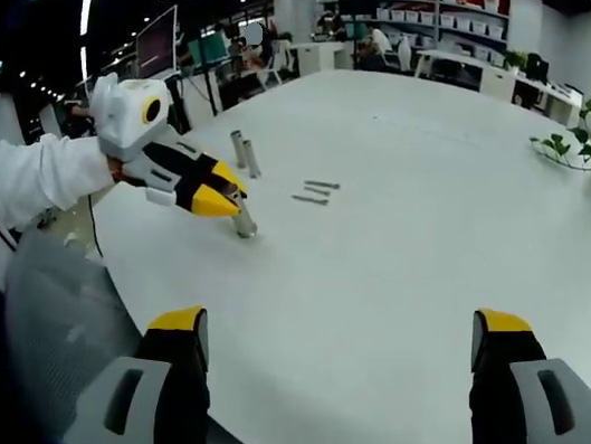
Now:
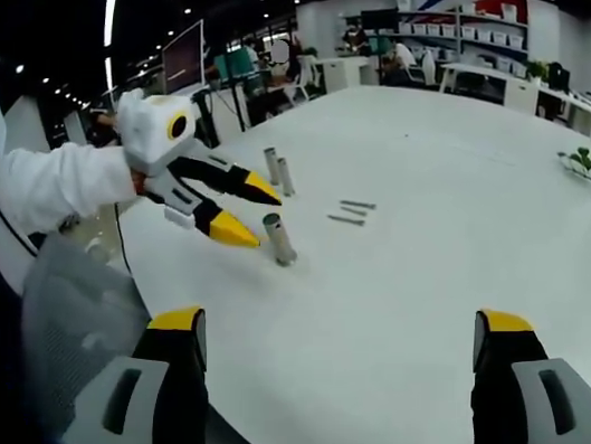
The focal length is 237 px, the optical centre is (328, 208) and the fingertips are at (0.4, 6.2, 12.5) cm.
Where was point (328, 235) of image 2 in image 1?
[293, 215]
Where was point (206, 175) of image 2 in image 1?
[175, 161]
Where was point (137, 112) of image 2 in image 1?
[112, 97]
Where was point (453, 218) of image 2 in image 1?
[419, 199]
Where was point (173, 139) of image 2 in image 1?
[147, 123]
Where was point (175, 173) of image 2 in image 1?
[151, 156]
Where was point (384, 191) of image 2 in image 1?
[352, 173]
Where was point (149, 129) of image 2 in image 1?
[123, 113]
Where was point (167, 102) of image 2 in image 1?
[141, 86]
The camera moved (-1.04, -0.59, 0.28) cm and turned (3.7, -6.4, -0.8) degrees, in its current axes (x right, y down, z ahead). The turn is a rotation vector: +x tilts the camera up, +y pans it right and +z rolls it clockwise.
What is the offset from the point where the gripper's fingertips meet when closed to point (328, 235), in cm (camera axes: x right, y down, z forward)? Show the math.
In image 1: (293, 215)
Lens distortion: small
Without the rotation = (293, 215) rotated by (-3.7, 6.4, 0.8) degrees = (319, 230)
Shift in x = 319 − 328 = -9 px, too small to triangulate
Depth ≈ 29.6 cm
Right of the camera = (x − centre x) × depth ÷ focal length = (328 − 328) × 29.6 ÷ 237 = 0.0 cm
Down from the camera = (y − centre y) × depth ÷ focal length = (235 − 208) × 29.6 ÷ 237 = 3.4 cm
Offset = (right, down, depth) − fingertips = (0.0, 3.4, 29.6) − (0.4, 6.2, 12.5) = (-0.4, -2.8, 17.1) cm
Between the fingers? no
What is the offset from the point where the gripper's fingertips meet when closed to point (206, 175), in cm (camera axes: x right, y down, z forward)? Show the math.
In image 1: (175, 161)
Lens distortion: too large to triangulate
Depth ≈ 23.1 cm
Right of the camera ≈ -13.3 cm
Down from the camera ≈ -3.6 cm
Offset = (right, down, depth) − fingertips = (-13.3, -3.6, 23.1) − (0.4, 6.2, 12.5) = (-13.7, -9.8, 10.6) cm
Between the fingers? no
